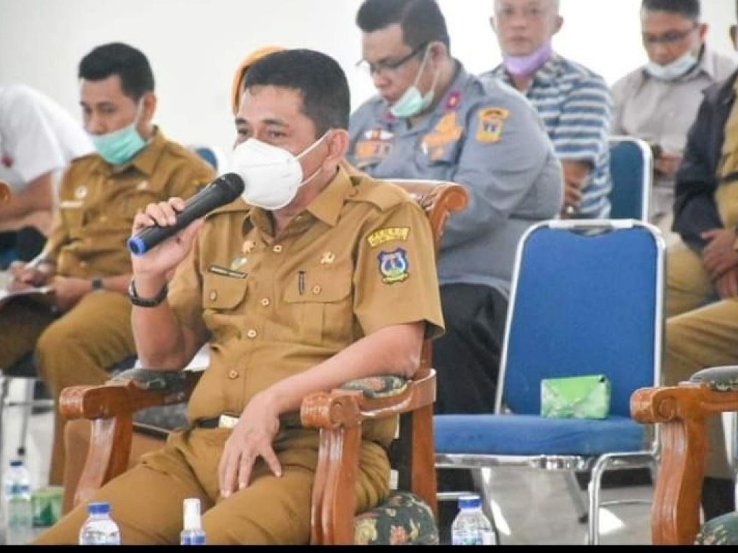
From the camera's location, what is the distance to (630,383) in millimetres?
7343

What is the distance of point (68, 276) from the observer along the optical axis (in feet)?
32.7

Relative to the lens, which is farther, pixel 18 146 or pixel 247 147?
pixel 18 146

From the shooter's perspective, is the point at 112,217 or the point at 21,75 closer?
the point at 112,217

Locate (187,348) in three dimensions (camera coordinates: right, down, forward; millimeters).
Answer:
(-321, 128, 6164)

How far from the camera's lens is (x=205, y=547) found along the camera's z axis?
3.88 metres

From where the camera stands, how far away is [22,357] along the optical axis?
9665 millimetres

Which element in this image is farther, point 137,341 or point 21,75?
point 21,75

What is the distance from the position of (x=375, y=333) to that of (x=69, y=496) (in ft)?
5.02

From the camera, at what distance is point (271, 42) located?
15.3 meters

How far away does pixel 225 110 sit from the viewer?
1552 cm

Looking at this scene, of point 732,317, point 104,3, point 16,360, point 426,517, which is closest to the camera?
point 426,517

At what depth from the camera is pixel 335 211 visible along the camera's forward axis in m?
5.93

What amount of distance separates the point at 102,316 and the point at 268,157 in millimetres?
3638

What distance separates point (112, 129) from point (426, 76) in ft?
4.44

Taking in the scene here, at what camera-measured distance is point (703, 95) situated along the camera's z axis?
1059cm

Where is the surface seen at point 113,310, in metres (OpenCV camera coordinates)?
(-0.70, 0.09, 9.50)

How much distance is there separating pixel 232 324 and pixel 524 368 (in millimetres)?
1857

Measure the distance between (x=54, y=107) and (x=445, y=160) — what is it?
4460 mm

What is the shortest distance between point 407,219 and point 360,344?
0.31 meters

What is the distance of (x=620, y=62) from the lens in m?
14.4

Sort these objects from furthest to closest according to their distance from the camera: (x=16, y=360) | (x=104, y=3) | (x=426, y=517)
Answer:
(x=104, y=3), (x=16, y=360), (x=426, y=517)

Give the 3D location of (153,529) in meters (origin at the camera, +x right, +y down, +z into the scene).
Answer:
(-0.34, 0.40, 5.49)
